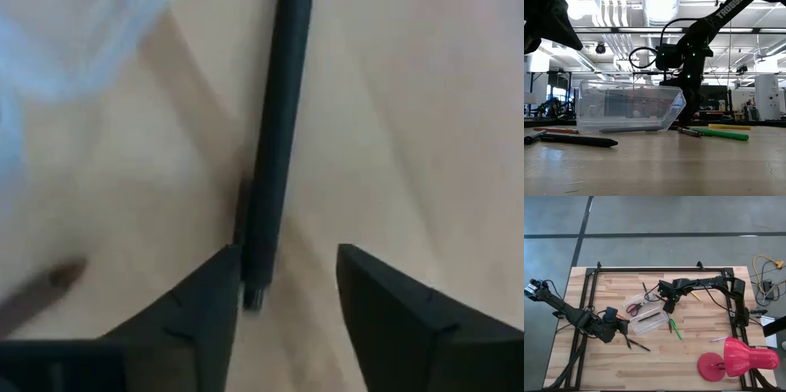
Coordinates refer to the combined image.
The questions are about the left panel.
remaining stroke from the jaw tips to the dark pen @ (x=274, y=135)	0.7 inches
